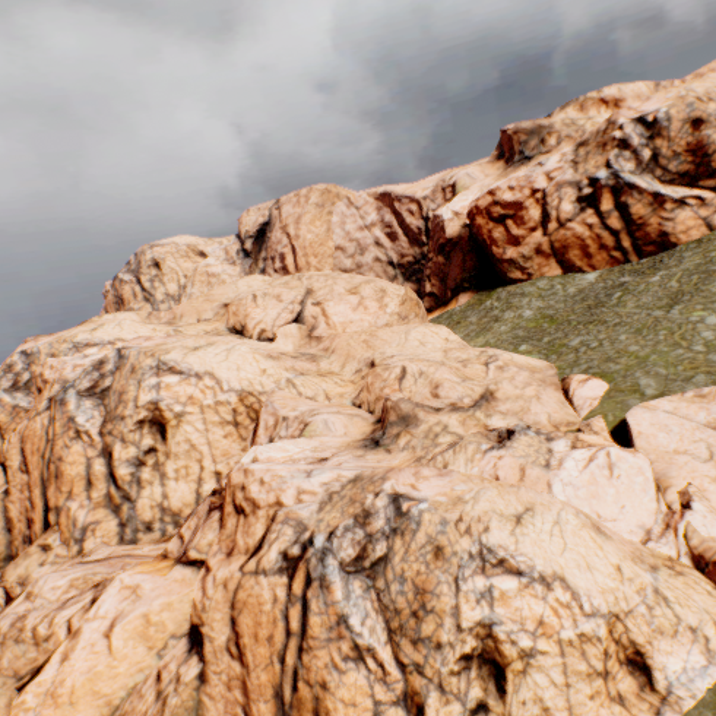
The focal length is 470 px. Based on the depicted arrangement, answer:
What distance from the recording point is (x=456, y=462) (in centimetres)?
1999

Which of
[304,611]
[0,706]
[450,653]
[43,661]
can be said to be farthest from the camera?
[43,661]

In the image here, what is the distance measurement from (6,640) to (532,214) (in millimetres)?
51306

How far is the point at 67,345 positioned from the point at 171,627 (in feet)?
112

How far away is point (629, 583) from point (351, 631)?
850 centimetres

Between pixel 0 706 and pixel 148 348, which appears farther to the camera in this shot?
pixel 148 348

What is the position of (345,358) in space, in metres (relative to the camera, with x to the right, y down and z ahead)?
(-0.92, -0.01, 40.68)

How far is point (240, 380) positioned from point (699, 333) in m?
30.3

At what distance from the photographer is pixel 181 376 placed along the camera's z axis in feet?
109

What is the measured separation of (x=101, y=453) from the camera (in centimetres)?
3231

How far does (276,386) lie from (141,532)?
484 inches

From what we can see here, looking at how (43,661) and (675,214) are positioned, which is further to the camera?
(675,214)

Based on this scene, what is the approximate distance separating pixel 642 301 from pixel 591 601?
28.7m

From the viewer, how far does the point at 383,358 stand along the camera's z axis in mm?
35482

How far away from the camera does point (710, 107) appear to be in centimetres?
3873

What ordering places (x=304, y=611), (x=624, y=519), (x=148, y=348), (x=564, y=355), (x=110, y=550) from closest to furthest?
(x=304, y=611) < (x=624, y=519) < (x=110, y=550) < (x=564, y=355) < (x=148, y=348)

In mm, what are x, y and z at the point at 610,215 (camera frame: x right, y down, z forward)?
(24618, -13920, 43066)

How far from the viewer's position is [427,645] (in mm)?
12908

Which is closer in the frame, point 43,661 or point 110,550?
point 43,661

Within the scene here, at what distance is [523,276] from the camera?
4933 centimetres

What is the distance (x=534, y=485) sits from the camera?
18407mm

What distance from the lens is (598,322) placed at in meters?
35.0

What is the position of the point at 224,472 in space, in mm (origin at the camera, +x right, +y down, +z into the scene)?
(-8589, 7434, 31791)
